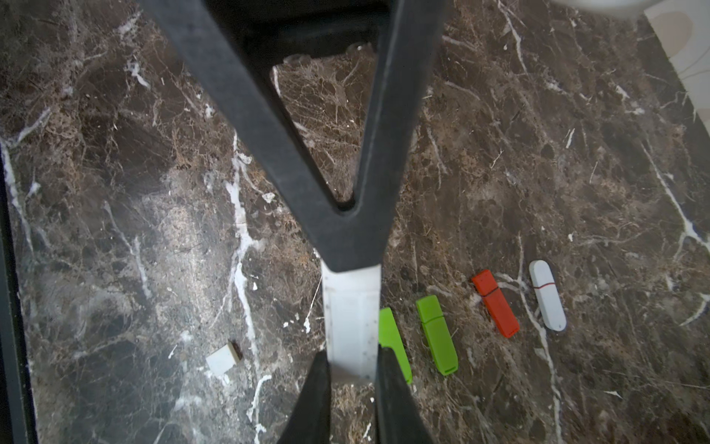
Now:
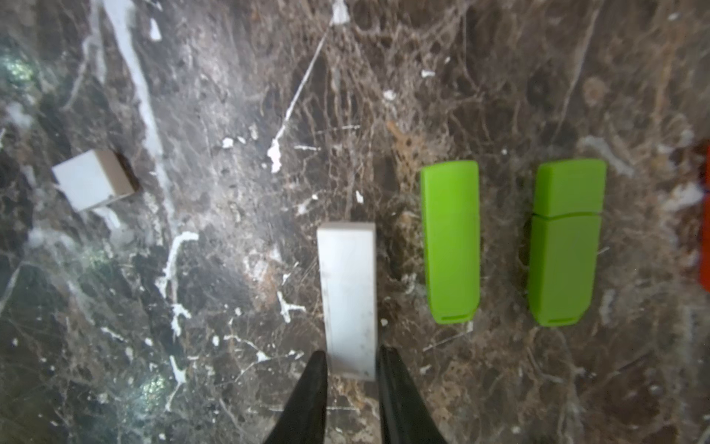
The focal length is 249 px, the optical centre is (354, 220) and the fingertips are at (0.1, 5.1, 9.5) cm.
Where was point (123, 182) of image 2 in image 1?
[236, 356]
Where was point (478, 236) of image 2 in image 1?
[400, 339]
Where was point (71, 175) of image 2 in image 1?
[214, 359]
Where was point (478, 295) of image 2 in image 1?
[411, 369]
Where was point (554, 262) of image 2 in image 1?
[435, 341]
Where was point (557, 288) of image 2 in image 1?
[441, 353]
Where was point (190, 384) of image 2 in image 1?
out of view
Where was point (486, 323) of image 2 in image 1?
[421, 384]
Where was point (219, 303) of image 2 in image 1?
[283, 415]
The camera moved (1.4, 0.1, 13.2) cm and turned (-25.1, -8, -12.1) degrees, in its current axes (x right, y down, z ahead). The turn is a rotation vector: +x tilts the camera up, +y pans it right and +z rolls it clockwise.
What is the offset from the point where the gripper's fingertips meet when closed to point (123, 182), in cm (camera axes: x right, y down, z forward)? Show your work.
Same point in image 1: (236, 356)
Lens distortion: small
With the camera's turn undone = (236, 356) rotated by (25.1, 8, 12.1) degrees = (275, 213)
Shift in x = 275 - 123 = 152 px
Pixels from centre = 275 - 354 = -79 px
Depth = (focal length * move right - pixels from centre * move ahead) / shift = (249 * 1.4 - (-79) * 13.2) / 152 = (348.6 - (-1042.8)) / 152 = 1391.4 / 152 = 9.2 cm
Right of the camera = (x - centre x) * depth / focal length = (123 - 354) * 9.2 / 249 = -8.5 cm
Down from the camera = (y - centre y) * depth / focal length = (182 - 220) * 9.2 / 249 = -1.4 cm
From the fingertips = (right, down, depth) - fingertips = (-8.5, -1.4, 9.2) - (0.1, 5.1, 9.5) = (-8.6, -6.5, -0.3) cm
Would closing now pinch that exact spot? no
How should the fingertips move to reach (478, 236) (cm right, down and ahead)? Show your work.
Same point in image 1: (400, 339)
Lens distortion: small, but non-square pixels can throw off triangulation
Depth ~ 8.8 cm
Right of the camera = (x - centre x) * depth / focal length = (478 - 354) * 8.8 / 249 = 4.4 cm
Down from the camera = (y - centre y) * depth / focal length = (236 - 220) * 8.8 / 249 = 0.6 cm
From the fingertips = (right, down, depth) - fingertips = (4.4, 0.6, 8.8) - (0.1, 5.1, 9.5) = (4.3, -4.5, -0.7) cm
Would closing now pinch that exact spot? no
